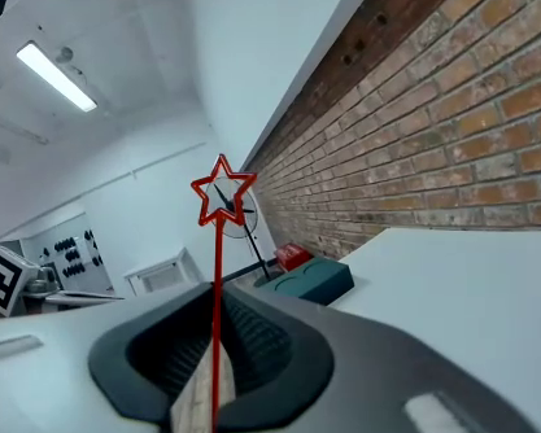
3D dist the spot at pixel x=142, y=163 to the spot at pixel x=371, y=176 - 2.9 meters.
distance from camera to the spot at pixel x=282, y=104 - 0.9 meters.
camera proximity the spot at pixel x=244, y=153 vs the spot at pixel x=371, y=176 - The spot at pixel x=371, y=176.
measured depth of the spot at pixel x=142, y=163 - 2.5 meters.
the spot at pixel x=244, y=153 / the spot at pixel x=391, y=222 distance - 1.4 meters.
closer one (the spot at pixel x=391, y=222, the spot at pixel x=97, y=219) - The spot at pixel x=391, y=222.
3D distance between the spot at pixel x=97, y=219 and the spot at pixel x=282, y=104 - 3.1 meters.
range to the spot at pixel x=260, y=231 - 2.9 meters.
